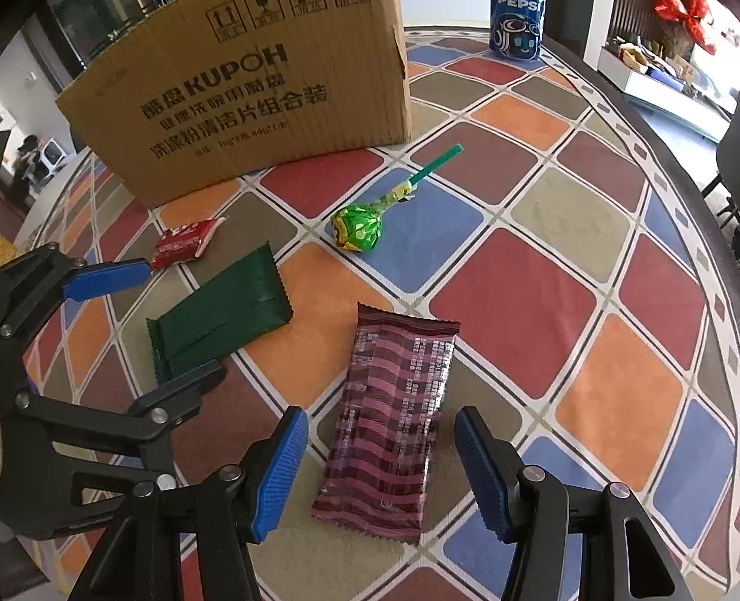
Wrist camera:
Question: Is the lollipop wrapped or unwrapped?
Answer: The lollipop is still wrapped.

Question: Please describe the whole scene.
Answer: A table with a colourful checked cover holds several small wrapped packets, a lollipop, a cardboard box and a blue can. Black gripper fingers with blue pads reach in from the bottom and left. Parts of a room can be seen in the background.

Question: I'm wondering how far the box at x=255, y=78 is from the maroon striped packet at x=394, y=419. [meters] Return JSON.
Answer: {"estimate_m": 0.191}

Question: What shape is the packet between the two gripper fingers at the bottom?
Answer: It is a long, flat rectangle.

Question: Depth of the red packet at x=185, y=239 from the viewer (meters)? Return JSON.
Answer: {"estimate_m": 0.169}

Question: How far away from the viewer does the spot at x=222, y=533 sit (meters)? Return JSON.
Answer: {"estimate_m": 0.050}

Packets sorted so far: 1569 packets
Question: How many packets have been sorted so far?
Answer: 1569 packets

